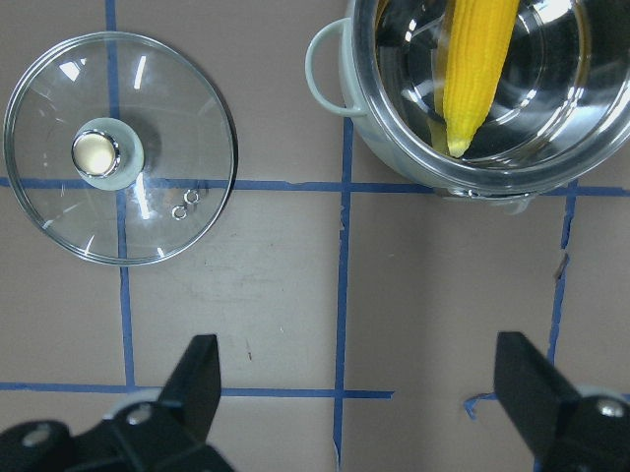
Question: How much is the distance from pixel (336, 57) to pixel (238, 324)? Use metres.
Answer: About 0.304 metres.

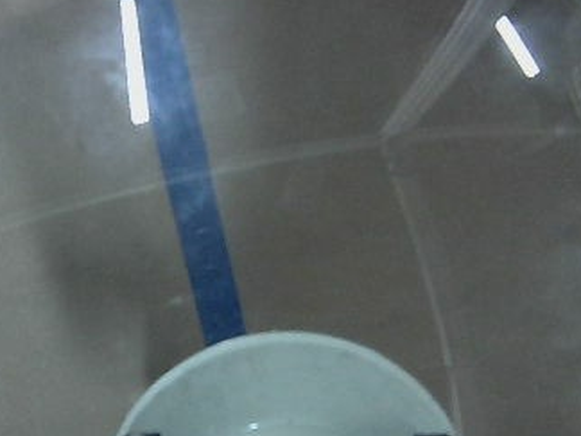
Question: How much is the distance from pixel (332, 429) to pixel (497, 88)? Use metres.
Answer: About 0.095 metres.

